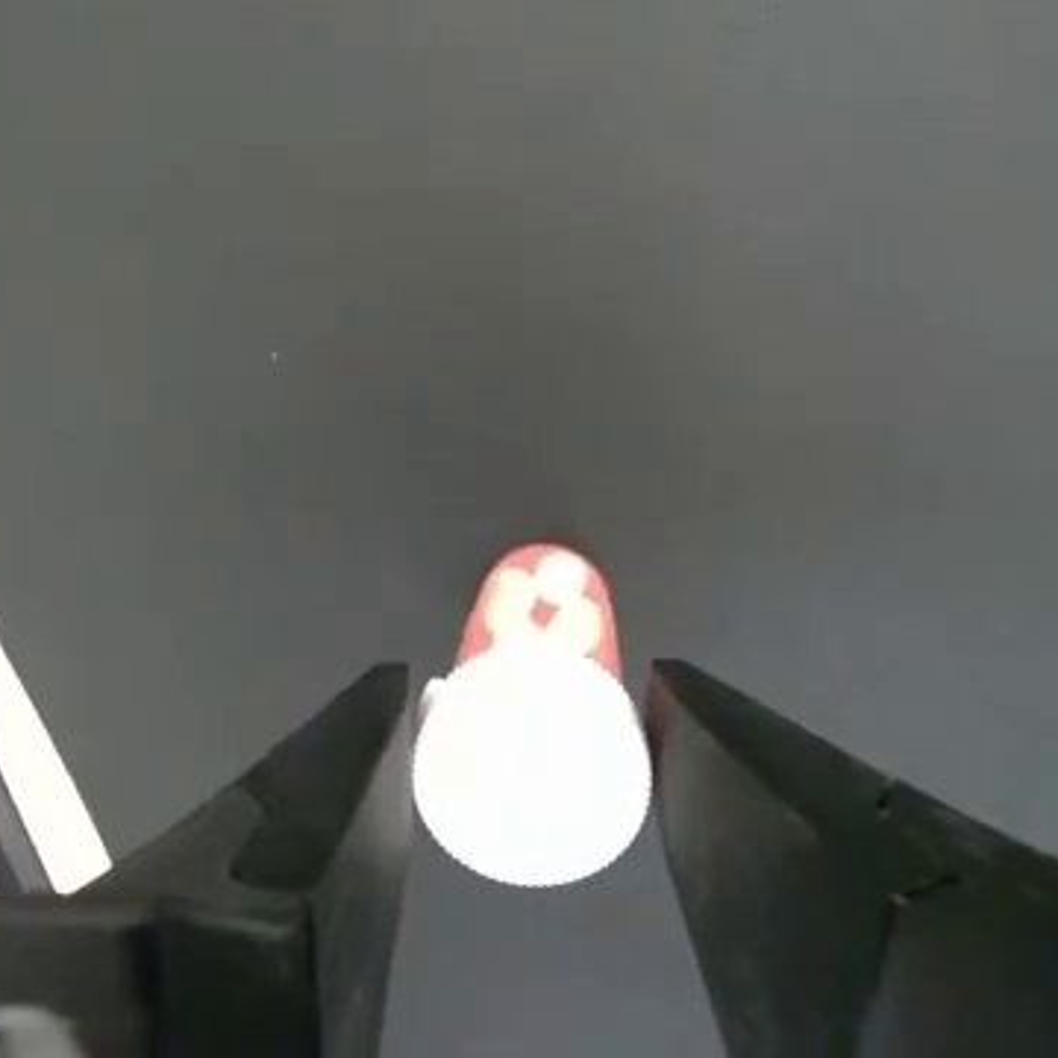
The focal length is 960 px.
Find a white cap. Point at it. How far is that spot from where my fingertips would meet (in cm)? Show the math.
Where the fingertips would meet: at (526, 698), depth ≈ 10.9 cm
White cap: at (530, 777), depth ≈ 9.9 cm
Ahead = object depth - fingertip depth = 9.9 - 10.9 = -1.0 cm
Right of the fingertips ≈ 0.0 cm
Down from the fingertips ≈ 0.6 cm
Straight-line distance = √(ahead² + right² + down²) = √((-1.0)² + 0.0² + 0.6²) = 1.2 cm
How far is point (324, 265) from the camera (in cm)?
15.2
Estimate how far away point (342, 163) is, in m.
0.147
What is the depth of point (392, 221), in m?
0.148
